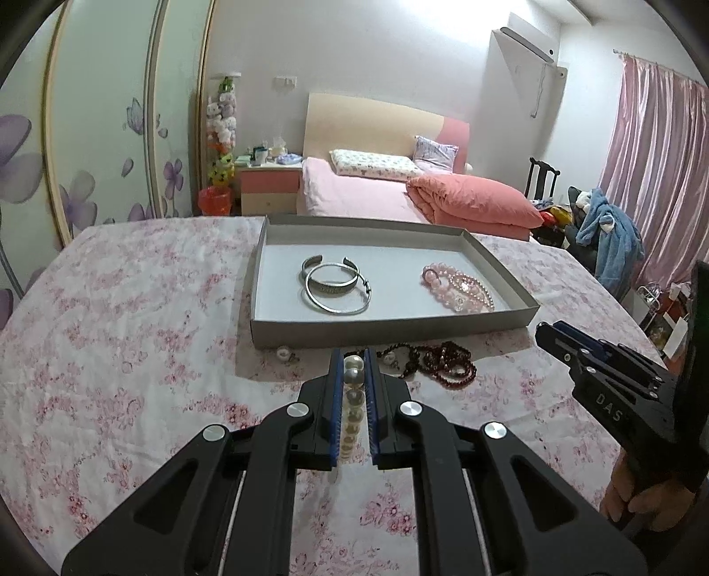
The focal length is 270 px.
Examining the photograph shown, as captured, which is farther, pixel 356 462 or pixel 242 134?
pixel 242 134

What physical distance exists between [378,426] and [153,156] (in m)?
1.639

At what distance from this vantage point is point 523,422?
0.192 metres

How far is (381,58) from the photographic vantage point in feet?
5.401

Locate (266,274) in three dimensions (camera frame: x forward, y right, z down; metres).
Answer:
(0.307, -0.102, -0.015)

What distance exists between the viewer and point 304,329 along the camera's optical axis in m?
0.217

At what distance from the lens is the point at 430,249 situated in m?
0.420

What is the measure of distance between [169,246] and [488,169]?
2954mm

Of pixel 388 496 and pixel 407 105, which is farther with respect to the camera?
pixel 407 105

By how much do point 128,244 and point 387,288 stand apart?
1.307ft

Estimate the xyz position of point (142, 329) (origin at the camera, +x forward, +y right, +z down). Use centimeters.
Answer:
(20.8, -20.9, 4.1)

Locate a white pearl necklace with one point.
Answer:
(353, 399)

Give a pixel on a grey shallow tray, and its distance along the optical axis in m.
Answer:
[381,330], 0.236 m

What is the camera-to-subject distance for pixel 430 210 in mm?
1393

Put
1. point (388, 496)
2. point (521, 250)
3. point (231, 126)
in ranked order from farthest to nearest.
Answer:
1. point (231, 126)
2. point (521, 250)
3. point (388, 496)

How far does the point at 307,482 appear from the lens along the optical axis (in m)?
0.142

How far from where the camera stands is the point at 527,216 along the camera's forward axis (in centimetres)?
127.0

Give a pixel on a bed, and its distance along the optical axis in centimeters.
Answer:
(399, 186), 177.2 centimeters

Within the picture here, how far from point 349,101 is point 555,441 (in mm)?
2315

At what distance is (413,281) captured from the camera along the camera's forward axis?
34.3 centimetres

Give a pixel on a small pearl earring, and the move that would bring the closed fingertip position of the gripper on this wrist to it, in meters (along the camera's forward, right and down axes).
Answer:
(284, 352), offset (0.090, -0.058, 0.020)
